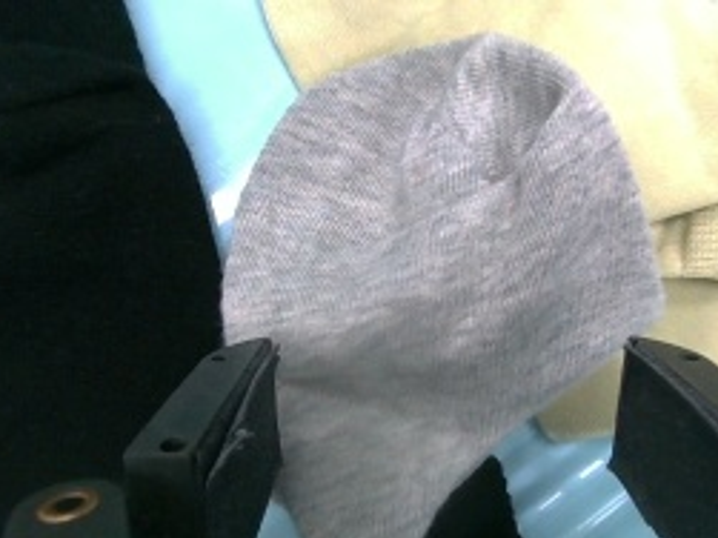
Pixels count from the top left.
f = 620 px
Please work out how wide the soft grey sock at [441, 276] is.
68 mm

